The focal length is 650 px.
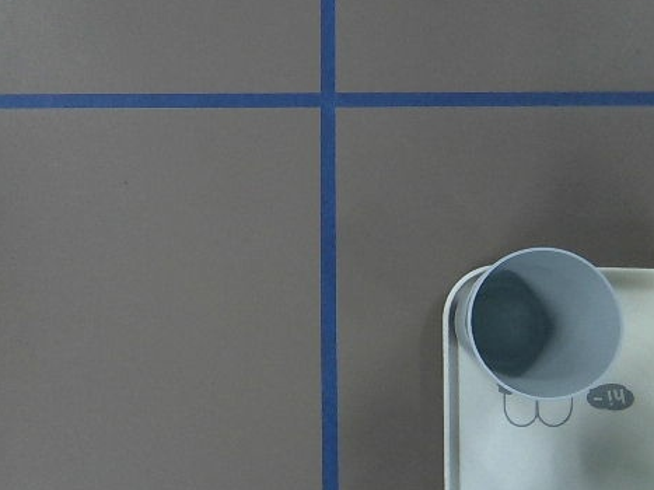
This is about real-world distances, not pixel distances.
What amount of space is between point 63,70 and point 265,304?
0.692 feet

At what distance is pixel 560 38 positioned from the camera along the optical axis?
0.432m

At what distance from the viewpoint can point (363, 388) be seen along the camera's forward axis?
407 millimetres

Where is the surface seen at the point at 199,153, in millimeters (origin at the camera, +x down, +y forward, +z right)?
(-61, 425, -84)

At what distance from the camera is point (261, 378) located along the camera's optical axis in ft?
1.340

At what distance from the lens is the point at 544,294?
0.405m

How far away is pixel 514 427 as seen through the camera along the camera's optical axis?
0.402 metres

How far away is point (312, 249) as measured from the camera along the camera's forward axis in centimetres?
41.8

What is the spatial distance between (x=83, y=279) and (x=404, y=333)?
20.9cm

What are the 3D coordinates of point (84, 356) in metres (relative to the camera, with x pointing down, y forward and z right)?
(0.072, 0.411, -0.156)

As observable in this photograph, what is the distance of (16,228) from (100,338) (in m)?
0.093

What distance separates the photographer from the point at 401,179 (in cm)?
42.2

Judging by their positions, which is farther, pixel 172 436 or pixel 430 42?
pixel 430 42

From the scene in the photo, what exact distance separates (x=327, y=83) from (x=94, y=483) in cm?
29.7

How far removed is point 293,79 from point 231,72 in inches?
1.64

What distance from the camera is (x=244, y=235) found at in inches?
16.49

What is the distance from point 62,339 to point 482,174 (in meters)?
0.290

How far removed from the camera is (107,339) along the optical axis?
0.412 meters

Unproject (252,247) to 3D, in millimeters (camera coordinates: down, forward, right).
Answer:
(1, 418, -48)
